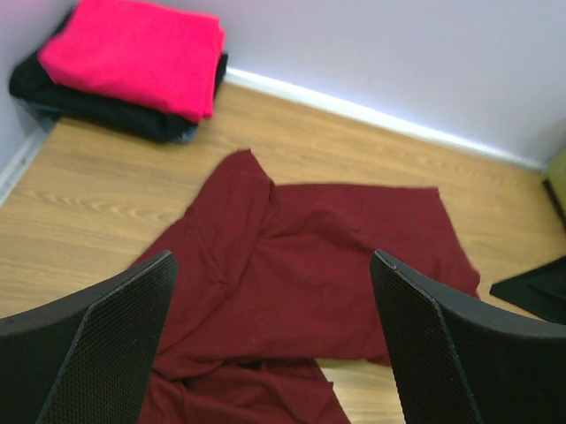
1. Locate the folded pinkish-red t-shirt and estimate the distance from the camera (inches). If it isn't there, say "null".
(133,54), 18.4 inches
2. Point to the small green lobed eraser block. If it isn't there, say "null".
null
